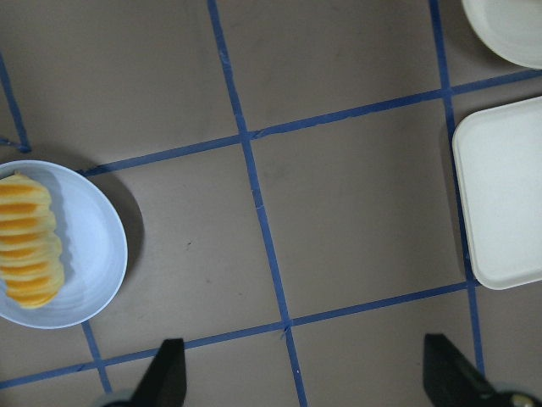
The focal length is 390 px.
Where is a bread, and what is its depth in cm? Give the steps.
Position in the image: (30, 241)
Opposite edges: (32, 180), (32, 309)
Size in pixels = 309 − 180 = 129 px
True size ≈ 14.7 cm
Depth = focal length × true size / size in pixels = 390 × 14.7 / 129 = 44.4 cm
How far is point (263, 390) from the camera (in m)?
0.52
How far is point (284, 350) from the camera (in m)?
0.51
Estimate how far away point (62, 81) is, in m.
0.44
